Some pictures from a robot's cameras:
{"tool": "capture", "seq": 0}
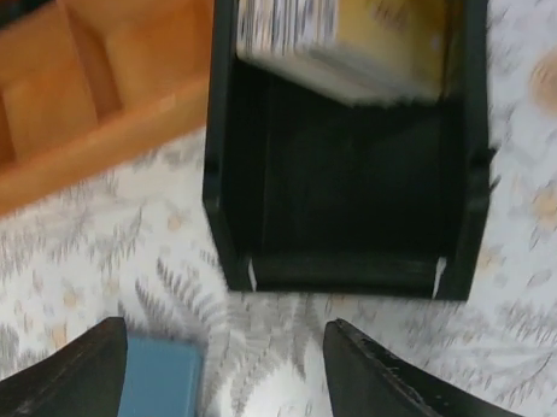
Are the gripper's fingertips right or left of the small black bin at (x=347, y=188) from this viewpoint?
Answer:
left
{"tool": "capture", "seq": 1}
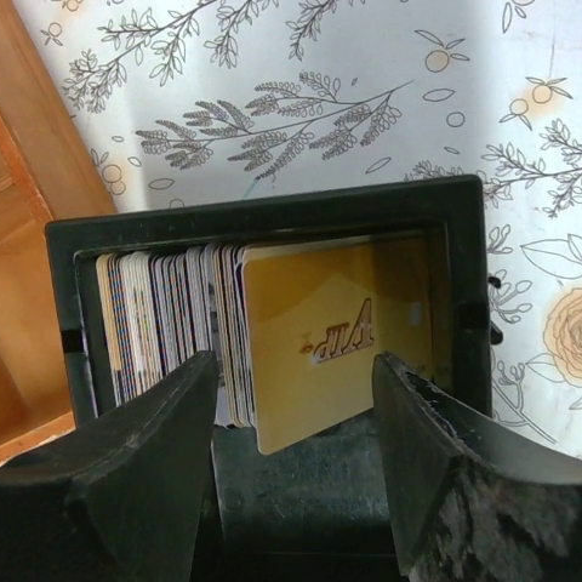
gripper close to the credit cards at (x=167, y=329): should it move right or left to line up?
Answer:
left
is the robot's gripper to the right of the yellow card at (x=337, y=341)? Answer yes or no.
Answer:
No.
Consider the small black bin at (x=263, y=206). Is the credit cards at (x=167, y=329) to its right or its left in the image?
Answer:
left
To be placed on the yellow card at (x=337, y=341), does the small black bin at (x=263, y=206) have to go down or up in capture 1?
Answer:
down
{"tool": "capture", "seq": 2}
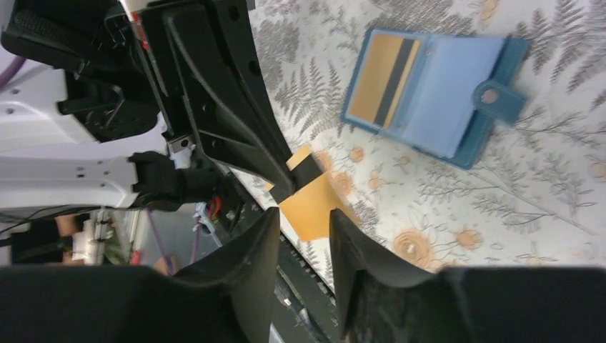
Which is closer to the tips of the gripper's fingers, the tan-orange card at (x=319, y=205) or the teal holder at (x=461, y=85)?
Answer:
tan-orange card
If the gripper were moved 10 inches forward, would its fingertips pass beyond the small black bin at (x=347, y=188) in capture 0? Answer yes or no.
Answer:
Yes.
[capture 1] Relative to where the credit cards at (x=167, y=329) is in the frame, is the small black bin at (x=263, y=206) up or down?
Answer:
up
